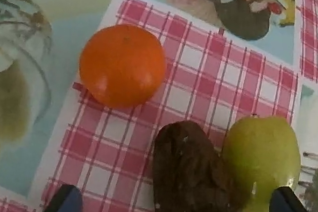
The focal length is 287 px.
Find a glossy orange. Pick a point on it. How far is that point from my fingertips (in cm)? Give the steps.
Where the fingertips would meet: at (172, 184), depth ≈ 13.1 cm
Glossy orange: at (123, 64), depth ≈ 11.5 cm
Forward = object depth − fingertip depth = 11.5 − 13.1 = -1.6 cm
Right of the fingertips ≈ -2.0 cm
Down from the fingertips ≈ -5.3 cm
Straight-line distance = √(forward² + right² + down²) = √((-1.6)² + (-2.0)² + (-5.3)²) = 5.9 cm
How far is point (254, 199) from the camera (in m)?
0.120
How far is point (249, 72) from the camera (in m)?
0.169
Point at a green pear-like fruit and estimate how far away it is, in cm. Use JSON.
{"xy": [261, 163], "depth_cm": 11.8}
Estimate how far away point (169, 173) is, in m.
0.114
